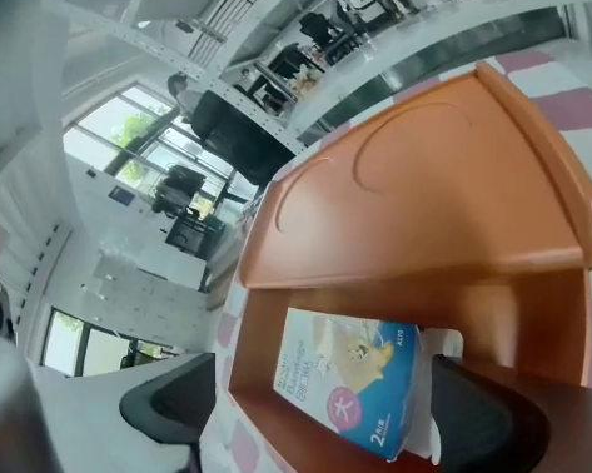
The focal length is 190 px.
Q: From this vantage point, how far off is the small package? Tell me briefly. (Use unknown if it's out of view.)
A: The depth at the small package is 0.107m.
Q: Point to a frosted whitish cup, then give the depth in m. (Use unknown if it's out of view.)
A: unknown
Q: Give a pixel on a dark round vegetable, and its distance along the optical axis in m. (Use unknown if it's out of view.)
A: unknown
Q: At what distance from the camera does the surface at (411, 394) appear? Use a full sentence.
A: From the viewpoint of this photo, the surface at (411, 394) is 0.073m away.
